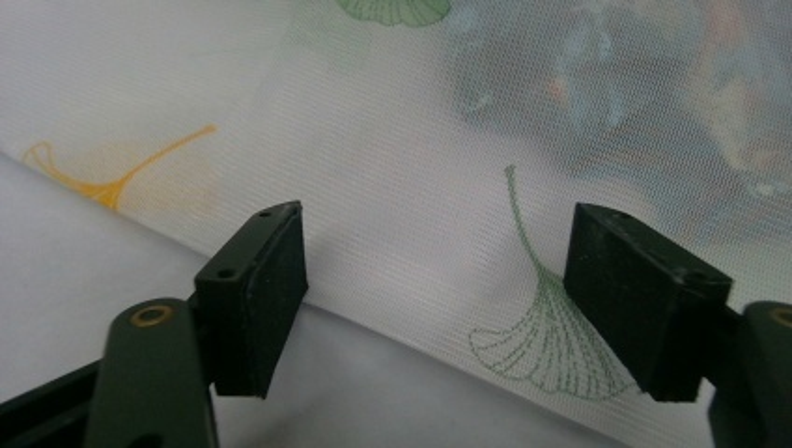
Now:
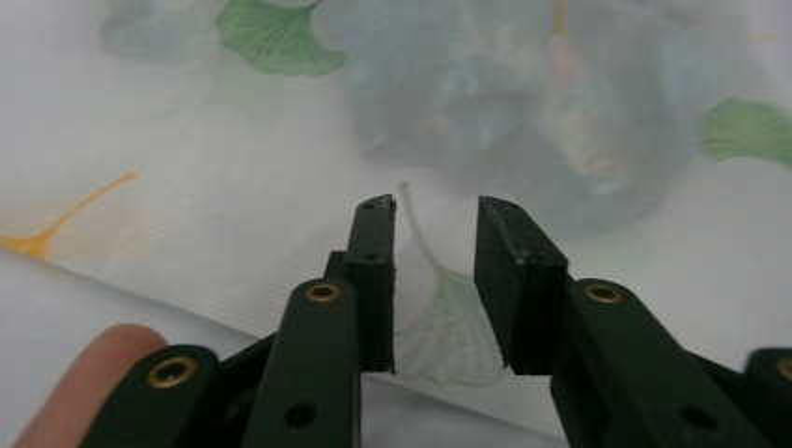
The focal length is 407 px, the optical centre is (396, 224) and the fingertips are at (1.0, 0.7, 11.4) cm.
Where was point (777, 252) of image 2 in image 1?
out of view
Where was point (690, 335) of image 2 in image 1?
out of view
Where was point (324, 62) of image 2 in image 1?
[427, 10]
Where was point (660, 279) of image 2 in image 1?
out of view
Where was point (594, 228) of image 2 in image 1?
[750, 232]
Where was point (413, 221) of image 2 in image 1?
[517, 210]
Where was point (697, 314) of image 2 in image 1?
out of view
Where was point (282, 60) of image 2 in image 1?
[378, 5]
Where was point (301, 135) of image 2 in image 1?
[392, 89]
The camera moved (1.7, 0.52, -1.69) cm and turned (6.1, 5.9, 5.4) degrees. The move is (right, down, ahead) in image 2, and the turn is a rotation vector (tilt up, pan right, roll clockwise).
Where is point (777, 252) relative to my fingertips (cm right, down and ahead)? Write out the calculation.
In image 1: out of view, so can't triangulate
Estimated depth: about 14.2 cm
Right of the camera: about 13.5 cm
Down from the camera: about 1.0 cm
Offset = (right, down, depth) - fingertips = (13.5, 1.0, 14.2) - (1.0, 0.7, 11.4) = (12.5, 0.3, 2.8) cm
If I closed now, would that point be between the fingertips? no
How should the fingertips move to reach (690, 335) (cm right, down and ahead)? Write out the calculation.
In image 1: out of view, so can't triangulate
Estimated depth: about 12.5 cm
Right of the camera = (x - centre x) * depth / focal length = (690 - 396) * 12.5 / 407 = 9.0 cm
Down from the camera = (y - centre y) * depth / focal length = (335 - 224) * 12.5 / 407 = 3.4 cm
Offset = (right, down, depth) - fingertips = (9.0, 3.4, 12.5) - (1.0, 0.7, 11.4) = (8.0, 2.7, 1.1) cm
If I closed now, would that point be between the fingertips? no
